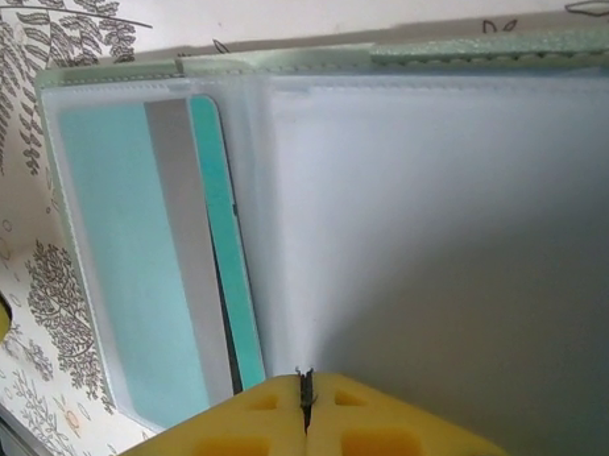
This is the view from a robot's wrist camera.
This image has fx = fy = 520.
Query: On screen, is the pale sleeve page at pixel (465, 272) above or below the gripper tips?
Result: above
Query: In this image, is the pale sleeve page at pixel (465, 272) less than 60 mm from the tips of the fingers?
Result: yes
